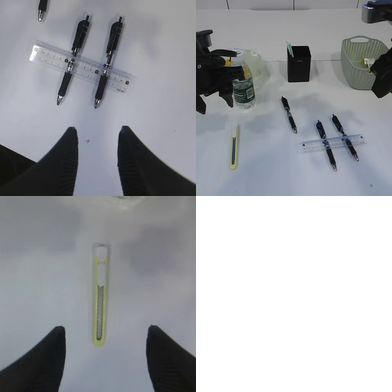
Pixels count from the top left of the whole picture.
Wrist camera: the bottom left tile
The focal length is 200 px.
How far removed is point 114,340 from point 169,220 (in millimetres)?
169

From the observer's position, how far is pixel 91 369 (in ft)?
0.894

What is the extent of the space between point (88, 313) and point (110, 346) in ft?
0.178

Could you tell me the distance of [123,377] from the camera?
278 mm

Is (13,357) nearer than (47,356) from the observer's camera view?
No

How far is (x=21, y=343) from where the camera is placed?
0.259 m

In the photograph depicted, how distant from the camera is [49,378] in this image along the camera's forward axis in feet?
0.302

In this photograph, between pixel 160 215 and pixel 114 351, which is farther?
pixel 114 351

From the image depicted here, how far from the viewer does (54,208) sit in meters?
0.237

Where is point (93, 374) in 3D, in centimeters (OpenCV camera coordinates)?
(-0.6, 10.8, 27.4)

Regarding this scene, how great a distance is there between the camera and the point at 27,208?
23.4 cm

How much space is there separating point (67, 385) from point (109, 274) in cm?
15.7

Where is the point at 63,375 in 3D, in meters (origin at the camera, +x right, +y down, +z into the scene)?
(-0.045, 0.107, 0.271)

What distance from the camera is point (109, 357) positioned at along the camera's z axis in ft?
0.892

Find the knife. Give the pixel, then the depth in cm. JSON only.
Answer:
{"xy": [100, 296], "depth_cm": 25.6}

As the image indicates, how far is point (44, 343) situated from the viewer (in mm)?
97

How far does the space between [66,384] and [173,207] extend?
0.266m
